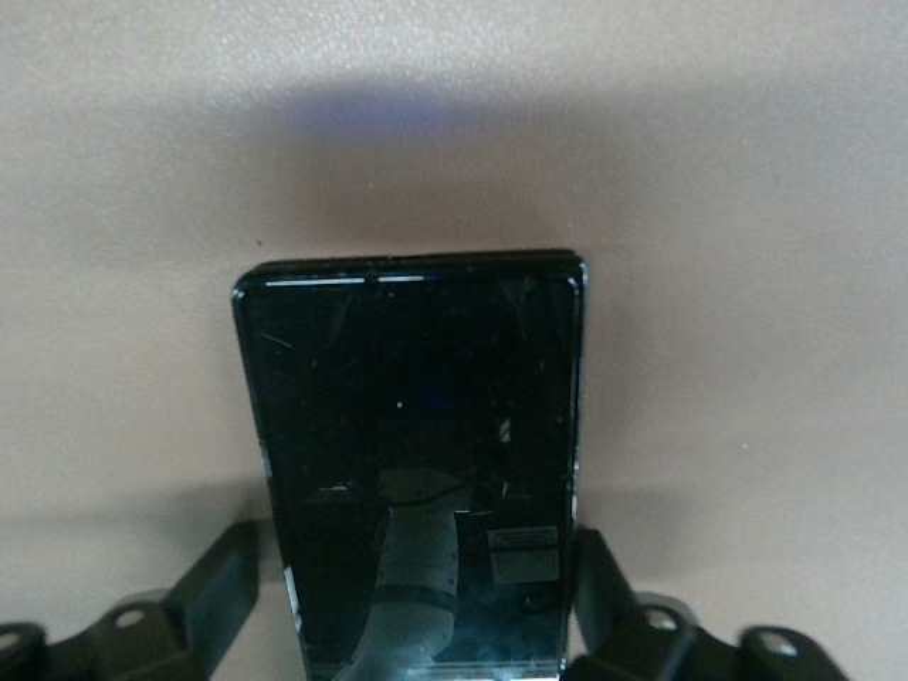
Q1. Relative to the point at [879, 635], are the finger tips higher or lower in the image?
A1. higher

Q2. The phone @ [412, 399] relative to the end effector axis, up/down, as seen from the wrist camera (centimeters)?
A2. up by 5.4 centimetres

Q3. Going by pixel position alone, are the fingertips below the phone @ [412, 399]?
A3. yes

